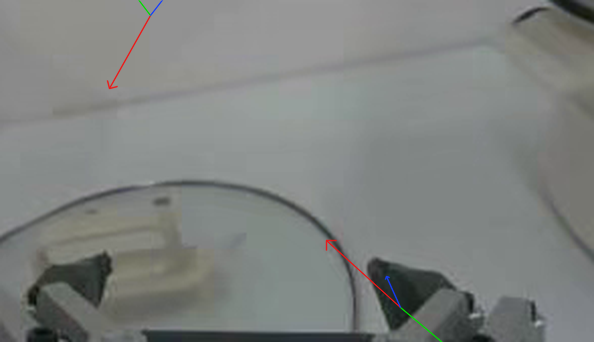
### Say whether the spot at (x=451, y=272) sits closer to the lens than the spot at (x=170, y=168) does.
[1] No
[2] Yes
2

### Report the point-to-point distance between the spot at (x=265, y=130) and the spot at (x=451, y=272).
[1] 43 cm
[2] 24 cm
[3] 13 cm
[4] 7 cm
2

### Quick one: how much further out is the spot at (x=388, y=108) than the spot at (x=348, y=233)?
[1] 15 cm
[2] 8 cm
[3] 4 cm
1

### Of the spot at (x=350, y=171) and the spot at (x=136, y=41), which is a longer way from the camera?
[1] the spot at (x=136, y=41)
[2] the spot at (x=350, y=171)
1

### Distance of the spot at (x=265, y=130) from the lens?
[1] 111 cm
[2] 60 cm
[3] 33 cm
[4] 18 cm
2

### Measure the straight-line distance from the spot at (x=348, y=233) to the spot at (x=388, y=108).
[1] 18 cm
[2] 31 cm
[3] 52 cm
1

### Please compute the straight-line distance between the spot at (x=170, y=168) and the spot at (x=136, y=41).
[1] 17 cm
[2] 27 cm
1

